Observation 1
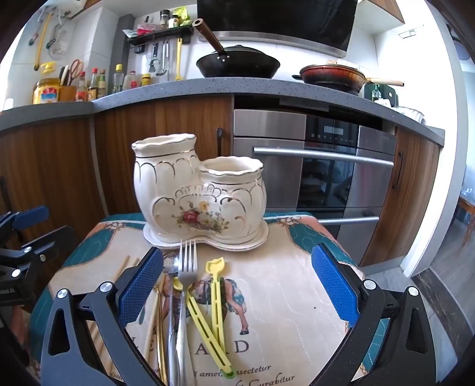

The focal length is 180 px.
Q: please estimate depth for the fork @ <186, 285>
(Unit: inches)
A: about 7.2 inches
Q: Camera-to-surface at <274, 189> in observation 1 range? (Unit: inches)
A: about 21.0 inches
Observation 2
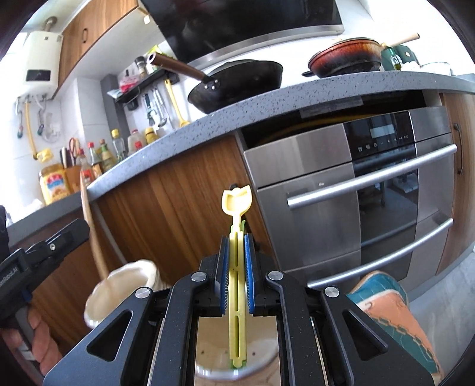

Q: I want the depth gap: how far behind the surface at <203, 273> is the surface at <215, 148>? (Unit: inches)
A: about 10.1 inches
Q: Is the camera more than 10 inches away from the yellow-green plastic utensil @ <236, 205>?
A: no
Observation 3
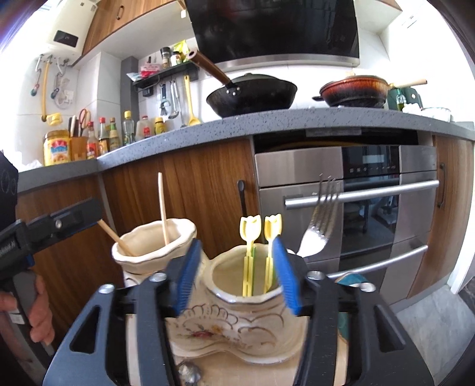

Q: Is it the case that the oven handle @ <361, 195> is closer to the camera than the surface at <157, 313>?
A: no
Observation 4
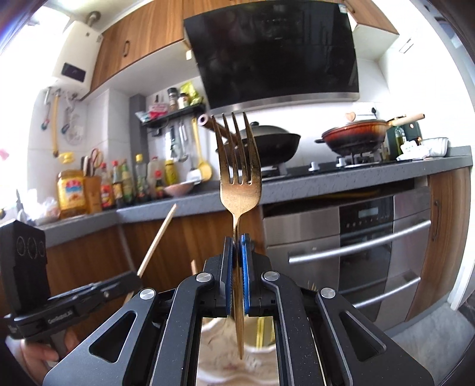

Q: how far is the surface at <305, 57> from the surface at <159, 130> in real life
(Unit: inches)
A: about 38.5 inches
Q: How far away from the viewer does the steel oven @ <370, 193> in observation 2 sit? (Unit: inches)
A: about 12.1 inches
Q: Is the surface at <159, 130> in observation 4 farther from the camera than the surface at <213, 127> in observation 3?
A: yes
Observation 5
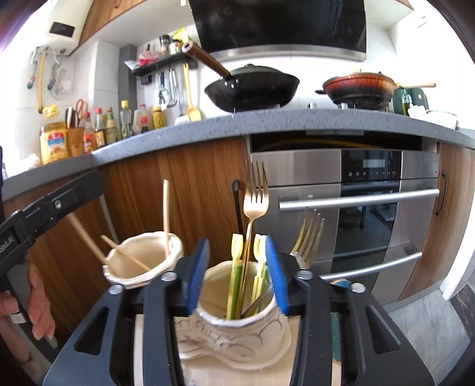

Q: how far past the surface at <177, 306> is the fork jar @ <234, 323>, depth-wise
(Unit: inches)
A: about 1.8 inches
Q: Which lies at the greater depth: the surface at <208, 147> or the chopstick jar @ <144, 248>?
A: the surface at <208, 147>
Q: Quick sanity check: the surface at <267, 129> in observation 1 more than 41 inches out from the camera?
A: no
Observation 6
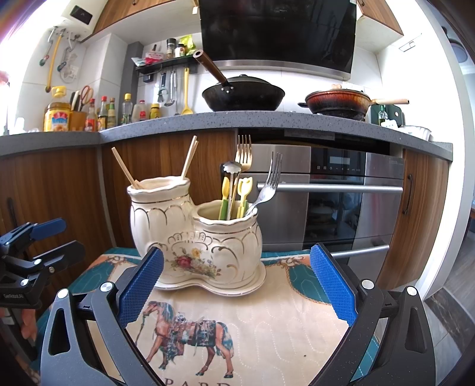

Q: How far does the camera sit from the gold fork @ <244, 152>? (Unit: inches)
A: about 11.1 inches
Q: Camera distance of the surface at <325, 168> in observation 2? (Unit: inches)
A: about 12.4 inches
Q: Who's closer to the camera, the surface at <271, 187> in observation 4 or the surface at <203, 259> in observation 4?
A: the surface at <271, 187> in observation 4
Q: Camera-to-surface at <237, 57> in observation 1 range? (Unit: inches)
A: about 20.4 inches
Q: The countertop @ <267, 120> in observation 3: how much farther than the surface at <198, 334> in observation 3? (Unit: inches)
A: about 8.3 inches
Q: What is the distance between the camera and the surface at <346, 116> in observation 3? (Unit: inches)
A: about 12.2 inches
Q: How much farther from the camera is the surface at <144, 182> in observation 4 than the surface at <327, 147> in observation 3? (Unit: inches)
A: 19.2 inches
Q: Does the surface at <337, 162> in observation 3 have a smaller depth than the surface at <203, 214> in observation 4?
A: yes
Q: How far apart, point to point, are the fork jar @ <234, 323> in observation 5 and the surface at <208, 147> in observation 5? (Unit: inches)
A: about 13.4 inches
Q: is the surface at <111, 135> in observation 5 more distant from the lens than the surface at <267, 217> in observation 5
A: yes
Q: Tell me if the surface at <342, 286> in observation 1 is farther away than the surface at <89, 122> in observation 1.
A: no
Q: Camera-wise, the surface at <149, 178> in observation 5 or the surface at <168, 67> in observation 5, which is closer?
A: the surface at <149, 178> in observation 5
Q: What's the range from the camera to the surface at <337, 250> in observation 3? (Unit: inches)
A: about 16.3 inches
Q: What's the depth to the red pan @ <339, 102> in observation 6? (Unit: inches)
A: about 23.1 inches
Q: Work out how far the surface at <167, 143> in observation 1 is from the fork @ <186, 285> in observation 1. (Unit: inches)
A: about 6.2 inches
